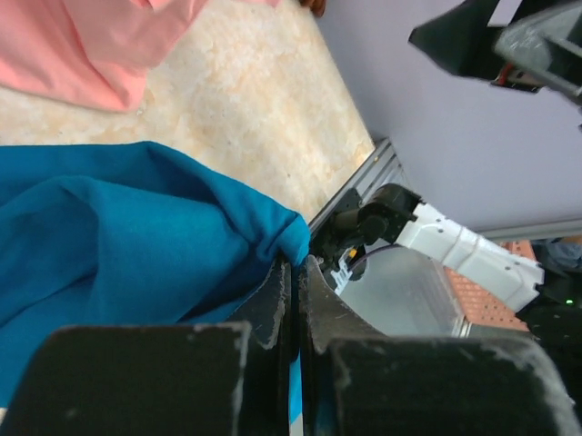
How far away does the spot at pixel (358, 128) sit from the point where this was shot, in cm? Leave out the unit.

76.1

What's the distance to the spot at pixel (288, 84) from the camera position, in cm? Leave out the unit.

61.8

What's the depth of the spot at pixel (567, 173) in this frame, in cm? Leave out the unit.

71.0

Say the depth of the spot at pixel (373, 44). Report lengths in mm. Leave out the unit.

733

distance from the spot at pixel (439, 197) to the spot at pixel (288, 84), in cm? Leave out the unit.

49.3

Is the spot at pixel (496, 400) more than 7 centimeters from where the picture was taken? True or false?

false

